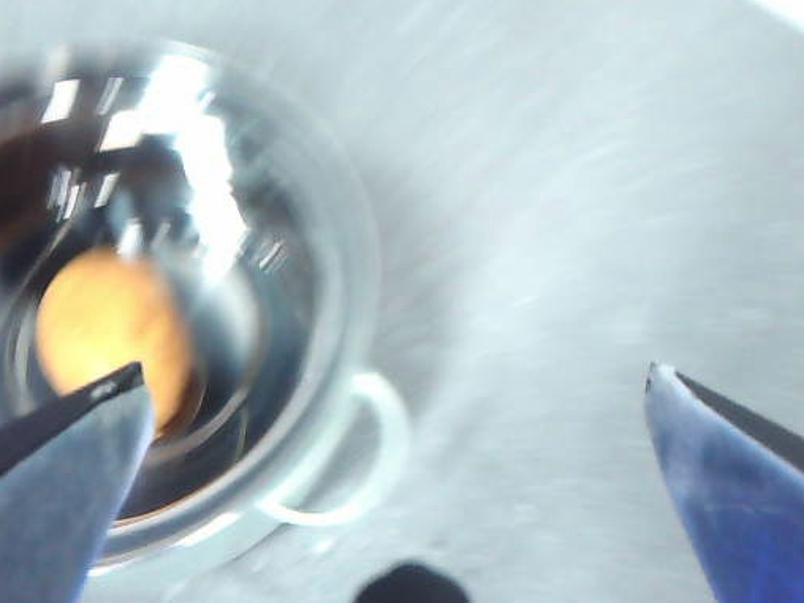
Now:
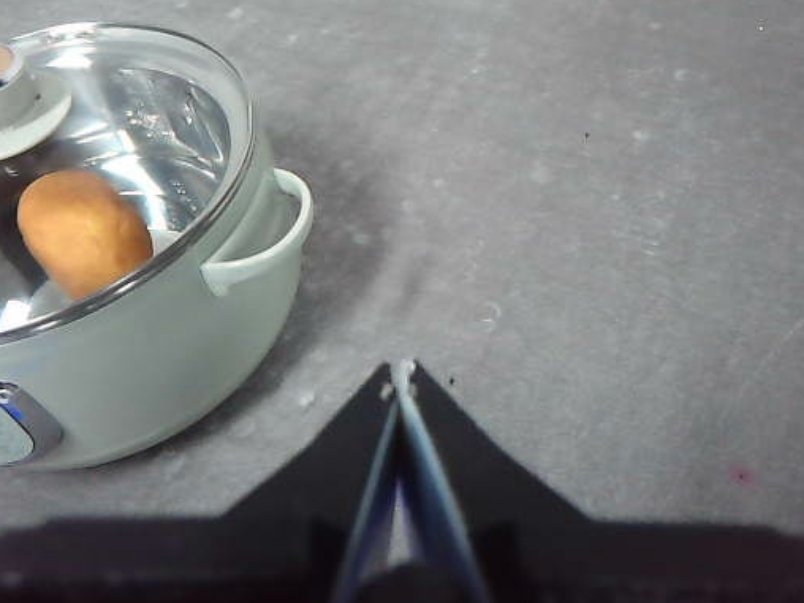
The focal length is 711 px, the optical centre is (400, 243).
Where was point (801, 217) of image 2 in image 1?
out of view
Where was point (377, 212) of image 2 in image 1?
[446, 322]
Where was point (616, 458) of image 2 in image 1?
out of view
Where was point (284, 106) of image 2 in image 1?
[376, 127]
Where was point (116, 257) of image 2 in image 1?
[167, 402]
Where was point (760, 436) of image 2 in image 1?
out of view
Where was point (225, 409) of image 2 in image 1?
hidden
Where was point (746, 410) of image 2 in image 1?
out of view
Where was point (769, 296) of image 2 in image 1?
out of view
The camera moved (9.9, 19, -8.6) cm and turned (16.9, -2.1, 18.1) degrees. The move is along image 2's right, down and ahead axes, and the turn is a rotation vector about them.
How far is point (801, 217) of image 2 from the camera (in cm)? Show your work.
Match in image 1: out of view, so can't triangulate
Depth by eye ~ 47.7 cm
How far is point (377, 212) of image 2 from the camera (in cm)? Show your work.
Match in image 1: (446, 322)
Lens distortion: small
With the camera's turn undone = (446, 322) rotated by (-16.9, 2.1, -18.1) degrees = (536, 520)
Parallax in y = 520 - 212 = 308 px
Pixels from centre = 520 - 243 = 277 px
Depth = (focal length * move down - pixels from centre * move ahead) / parallax = (711 * 19 - 277 * (-8.6)) / 308 = (13509 - (-2382.2)) / 308 = 15891.2 / 308 = 51.6 cm
